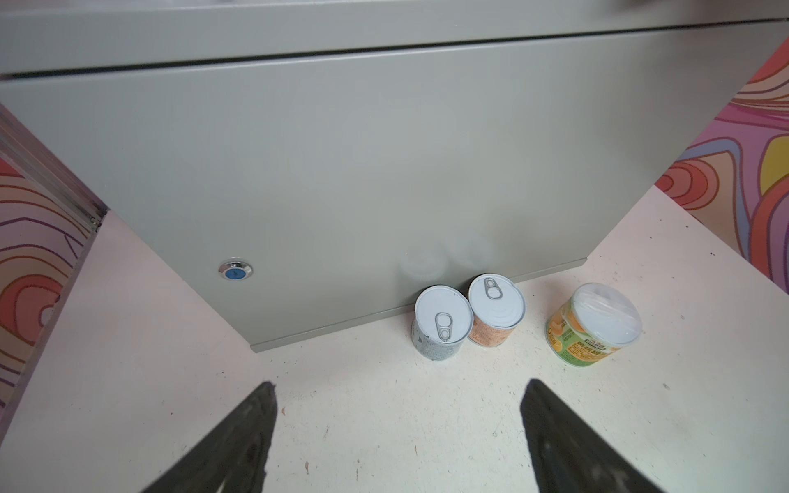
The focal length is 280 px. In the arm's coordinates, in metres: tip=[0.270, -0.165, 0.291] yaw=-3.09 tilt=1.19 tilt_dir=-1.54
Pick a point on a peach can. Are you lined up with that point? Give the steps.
Peach can: at (496, 309)
Spot straight below the gripper: (379, 471)
Offset right in the image ≈ 0.144 m
Offset up in the image ≈ 0.151 m
Image right, in the arm's axes = (cos(yaw), sin(yaw)) = (cos(-3.09), sin(-3.09)) = (-0.999, -0.052)
Image up, in the arm's axes = (-sin(yaw), cos(yaw)) = (0.052, -0.999)
Move = offset right × image right + offset up × image up = 0.144 × (-0.999, -0.052) + 0.151 × (0.052, -0.999) = (-0.136, -0.158) m
New position = tip + move = (0.270, -0.165) + (-0.136, -0.158) = (0.134, -0.323) m
Length of the move = √((-0.136)² + (-0.158)²) = 0.208 m
Lined up (within 0.02 m)? 0.208 ≥ 0.02, so no
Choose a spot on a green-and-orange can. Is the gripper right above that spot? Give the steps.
Green-and-orange can: at (592, 327)
Spot straight below the gripper: (379, 471)
Offset right in the image ≈ 0.242 m
Offset up in the image ≈ 0.118 m
Image right, in the arm's axes = (cos(yaw), sin(yaw)) = (cos(-3.09), sin(-3.09)) = (-0.999, -0.052)
Image up, in the arm's axes = (-sin(yaw), cos(yaw)) = (0.052, -0.999)
Move = offset right × image right + offset up × image up = 0.242 × (-0.999, -0.052) + 0.118 × (0.052, -0.999) = (-0.236, -0.130) m
New position = tip + move = (0.270, -0.165) + (-0.236, -0.130) = (0.034, -0.295) m
Length of the move = √((-0.236)² + (-0.130)²) = 0.269 m
Lined up (within 0.02 m)? 0.269 ≥ 0.02, so no
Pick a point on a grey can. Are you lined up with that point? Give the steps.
Grey can: at (442, 325)
Spot straight below the gripper: (379, 471)
Offset right in the image ≈ 0.073 m
Offset up in the image ≈ 0.129 m
Image right, in the arm's axes = (cos(yaw), sin(yaw)) = (cos(-3.09), sin(-3.09)) = (-0.999, -0.052)
Image up, in the arm's axes = (-sin(yaw), cos(yaw)) = (0.052, -0.999)
Move = offset right × image right + offset up × image up = 0.073 × (-0.999, -0.052) + 0.129 × (0.052, -0.999) = (-0.066, -0.133) m
New position = tip + move = (0.270, -0.165) + (-0.066, -0.133) = (0.204, -0.298) m
Length of the move = √((-0.066)² + (-0.133)²) = 0.148 m
Lined up (within 0.02 m)? 0.148 ≥ 0.02, so no
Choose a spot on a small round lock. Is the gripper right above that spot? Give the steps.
Small round lock: at (235, 270)
Spot straight below the gripper: (379, 471)
Offset right in the image ≈ -0.136 m
Offset up in the image ≈ 0.122 m
Image right, in the arm's axes = (cos(yaw), sin(yaw)) = (cos(-3.09), sin(-3.09)) = (-0.999, -0.052)
Image up, in the arm's axes = (-sin(yaw), cos(yaw)) = (0.052, -0.999)
Move = offset right × image right + offset up × image up = -0.136 × (-0.999, -0.052) + 0.122 × (0.052, -0.999) = (0.142, -0.115) m
New position = tip + move = (0.270, -0.165) + (0.142, -0.115) = (0.412, -0.280) m
Length of the move = √(0.142² + (-0.115)²) = 0.183 m
Lined up (within 0.02 m)? 0.183 ≥ 0.02, so no
